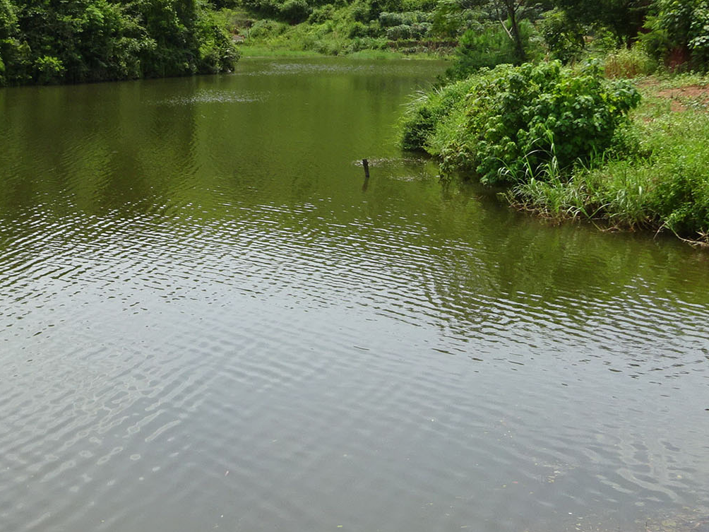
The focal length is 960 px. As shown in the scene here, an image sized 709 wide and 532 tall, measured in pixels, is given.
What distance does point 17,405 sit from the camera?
11.3 meters

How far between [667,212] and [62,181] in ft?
49.8

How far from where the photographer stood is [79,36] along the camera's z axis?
59.5 m

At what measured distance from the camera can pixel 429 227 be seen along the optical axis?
22237mm

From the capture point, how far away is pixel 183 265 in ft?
60.0

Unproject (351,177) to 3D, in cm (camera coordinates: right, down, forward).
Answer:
(-19, -255, 2799)

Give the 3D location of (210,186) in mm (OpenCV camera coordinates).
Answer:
(-4013, -2210, 26413)

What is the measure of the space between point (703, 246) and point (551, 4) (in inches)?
1016

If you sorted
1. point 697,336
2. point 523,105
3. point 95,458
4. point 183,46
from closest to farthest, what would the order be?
point 95,458 < point 697,336 < point 523,105 < point 183,46

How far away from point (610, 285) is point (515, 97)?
26.4 feet

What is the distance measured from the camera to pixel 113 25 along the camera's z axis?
60561 millimetres

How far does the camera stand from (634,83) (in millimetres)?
32257

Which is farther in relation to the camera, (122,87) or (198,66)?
(198,66)

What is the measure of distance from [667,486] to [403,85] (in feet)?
160

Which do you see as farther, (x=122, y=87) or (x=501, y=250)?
(x=122, y=87)

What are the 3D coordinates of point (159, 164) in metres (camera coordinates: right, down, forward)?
(-6.12, -3.19, 29.58)

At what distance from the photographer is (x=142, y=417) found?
11300 millimetres

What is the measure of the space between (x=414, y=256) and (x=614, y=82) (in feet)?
37.3

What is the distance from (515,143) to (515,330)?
32.6ft

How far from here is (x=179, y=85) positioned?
57.9 metres

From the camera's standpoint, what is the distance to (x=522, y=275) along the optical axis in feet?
61.7

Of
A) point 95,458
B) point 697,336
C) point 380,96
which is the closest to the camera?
point 95,458

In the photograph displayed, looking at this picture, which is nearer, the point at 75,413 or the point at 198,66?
the point at 75,413
